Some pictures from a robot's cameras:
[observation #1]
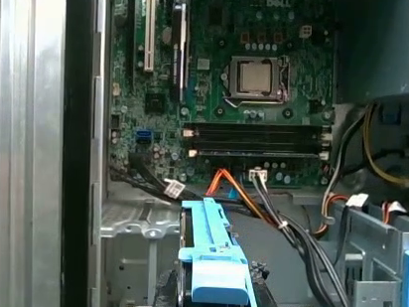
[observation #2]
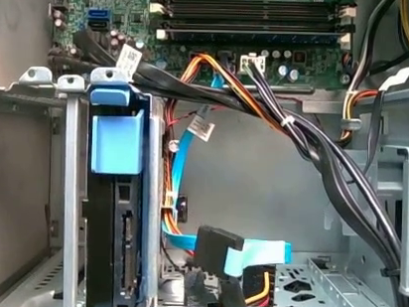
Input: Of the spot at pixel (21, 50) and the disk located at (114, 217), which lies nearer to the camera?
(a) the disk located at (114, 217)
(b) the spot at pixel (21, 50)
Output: a
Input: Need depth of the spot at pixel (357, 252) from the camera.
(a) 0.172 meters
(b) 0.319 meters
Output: b
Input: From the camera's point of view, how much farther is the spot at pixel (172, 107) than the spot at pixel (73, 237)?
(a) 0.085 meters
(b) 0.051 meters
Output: a
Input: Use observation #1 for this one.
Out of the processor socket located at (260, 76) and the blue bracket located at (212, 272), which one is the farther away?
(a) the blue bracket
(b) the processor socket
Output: b
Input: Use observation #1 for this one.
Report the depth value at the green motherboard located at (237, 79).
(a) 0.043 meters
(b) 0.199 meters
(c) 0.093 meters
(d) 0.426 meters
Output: d
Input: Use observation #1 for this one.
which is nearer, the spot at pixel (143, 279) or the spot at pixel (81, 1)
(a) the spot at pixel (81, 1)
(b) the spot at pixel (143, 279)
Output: a
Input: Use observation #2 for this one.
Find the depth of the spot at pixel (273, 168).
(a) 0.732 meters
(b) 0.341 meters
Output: b
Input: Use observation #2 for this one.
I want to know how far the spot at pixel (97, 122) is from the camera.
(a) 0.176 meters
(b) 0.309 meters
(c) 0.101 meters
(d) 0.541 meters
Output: a
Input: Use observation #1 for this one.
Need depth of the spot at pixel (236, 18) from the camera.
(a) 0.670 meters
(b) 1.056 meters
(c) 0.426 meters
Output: c
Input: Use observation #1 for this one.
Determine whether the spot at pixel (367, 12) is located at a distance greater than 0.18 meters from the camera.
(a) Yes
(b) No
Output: a
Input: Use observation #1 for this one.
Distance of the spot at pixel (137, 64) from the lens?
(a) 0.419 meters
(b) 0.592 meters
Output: a
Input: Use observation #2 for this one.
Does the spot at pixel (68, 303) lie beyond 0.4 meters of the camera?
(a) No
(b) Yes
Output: a
